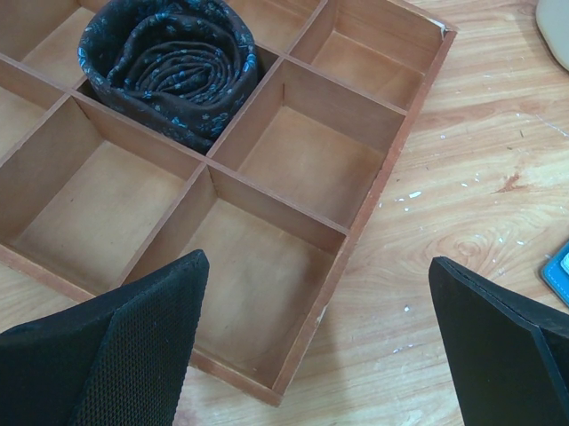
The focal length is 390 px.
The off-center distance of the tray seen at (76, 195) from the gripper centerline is 0.148 m to the left.
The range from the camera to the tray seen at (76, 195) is 0.230 m.
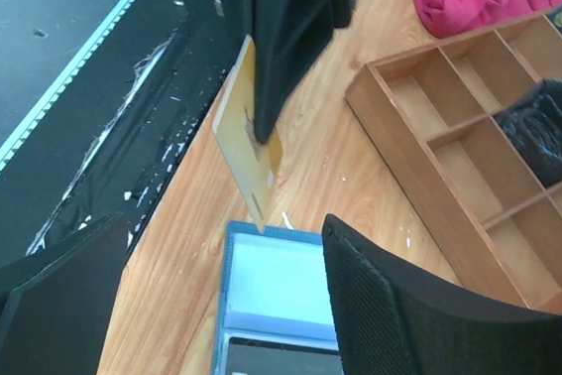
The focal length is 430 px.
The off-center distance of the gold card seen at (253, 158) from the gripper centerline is 0.014 m to the right.
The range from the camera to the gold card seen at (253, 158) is 0.201 m.
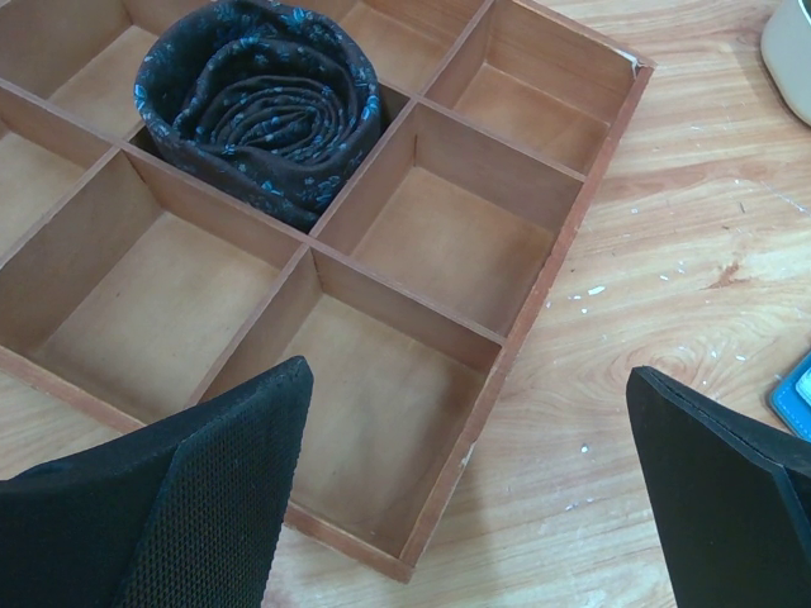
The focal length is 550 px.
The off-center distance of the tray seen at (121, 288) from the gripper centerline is 0.152 m to the left.
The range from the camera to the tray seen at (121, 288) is 0.234 m.
